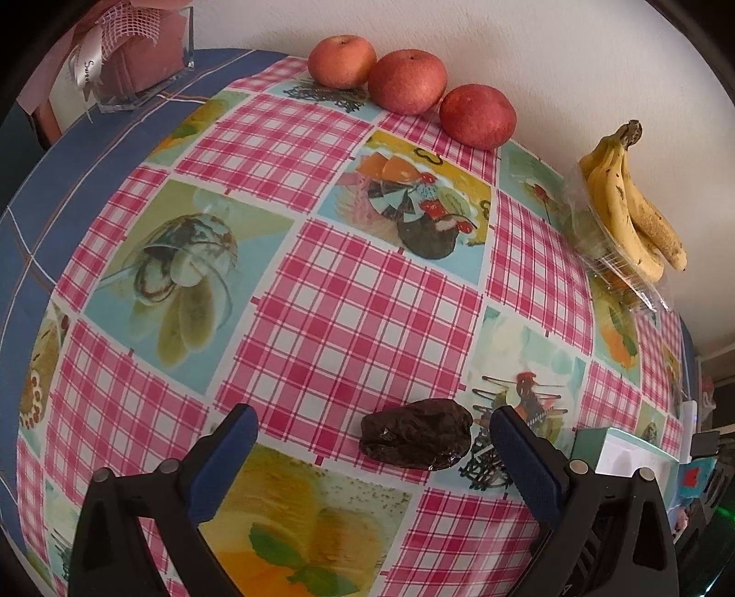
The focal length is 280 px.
Input: Which of the surface at (546, 225) or the dark wrinkled dried fruit at (415, 439) is the shorter distance from the camera?
Output: The dark wrinkled dried fruit at (415, 439).
Input: Estimate depth: the surface at (426, 515). Measure in mm.
Output: 133 mm.
Input: Need depth of the surface at (285, 543) from the camera. Measure in mm.
Output: 112 mm.
Input: In three-dimensional space, how far apart are the surface at (546, 225) and the dark wrinkled dried fruit at (415, 439) (mm)?
Output: 238 mm.
